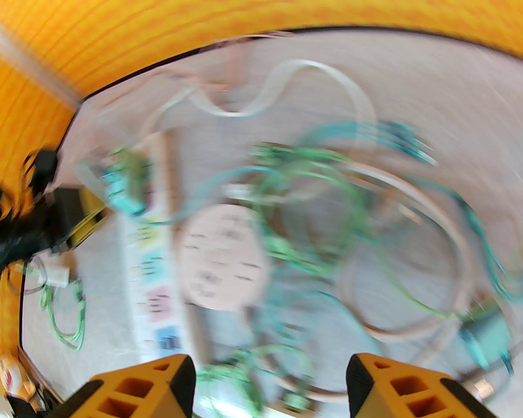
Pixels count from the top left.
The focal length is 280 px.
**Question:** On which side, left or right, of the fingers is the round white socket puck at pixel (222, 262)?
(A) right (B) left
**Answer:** (B) left

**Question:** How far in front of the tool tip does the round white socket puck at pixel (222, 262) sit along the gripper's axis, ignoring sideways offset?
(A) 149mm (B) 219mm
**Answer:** (A) 149mm

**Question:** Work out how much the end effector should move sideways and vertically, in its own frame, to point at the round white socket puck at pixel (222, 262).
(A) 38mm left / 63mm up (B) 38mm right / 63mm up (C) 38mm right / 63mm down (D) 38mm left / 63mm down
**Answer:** (D) 38mm left / 63mm down

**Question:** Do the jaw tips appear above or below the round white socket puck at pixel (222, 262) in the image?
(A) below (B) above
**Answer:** (A) below

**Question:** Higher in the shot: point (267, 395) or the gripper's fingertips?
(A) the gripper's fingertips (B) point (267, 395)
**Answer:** (A) the gripper's fingertips

